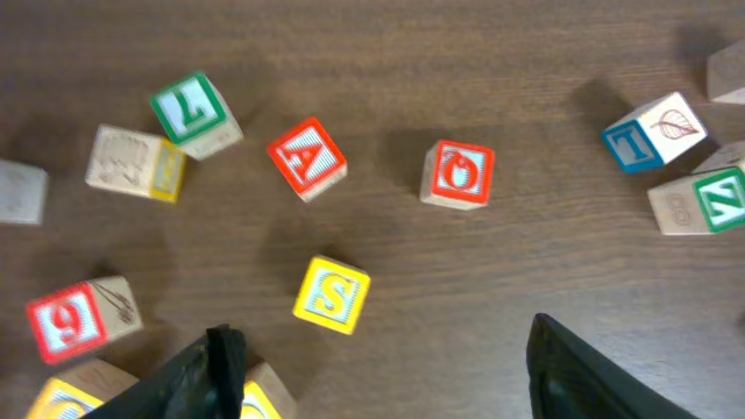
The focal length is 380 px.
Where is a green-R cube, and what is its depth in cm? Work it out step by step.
Location: (194, 116)
Edges: (177, 83), (214, 152)
Apparent span = √((214 − 177)² + (152 − 83)²) = 78 px
Physical span ≈ 4.0 cm
Distance = focal length × physical span ÷ apparent span = 380 × 4.0 ÷ 78 = 19.5 cm
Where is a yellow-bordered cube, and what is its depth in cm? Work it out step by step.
Location: (330, 302)
Edges: (321, 325), (343, 264)
Apparent span = √((343 − 321)² + (325 − 264)²) = 65 px
Physical span ≈ 3.2 cm
Distance = focal length × physical span ÷ apparent span = 380 × 3.2 ÷ 65 = 18.7 cm
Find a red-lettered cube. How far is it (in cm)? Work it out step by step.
Location: (309, 158)
Edges: (285, 176), (333, 143)
Apparent span = √((333 − 285)² + (176 − 143)²) = 58 px
Physical span ≈ 3.0 cm
Distance = focal length × physical span ÷ apparent span = 380 × 3.0 ÷ 58 = 19.7 cm
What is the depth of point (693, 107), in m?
0.24
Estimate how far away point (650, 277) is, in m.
0.23
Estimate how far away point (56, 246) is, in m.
0.21
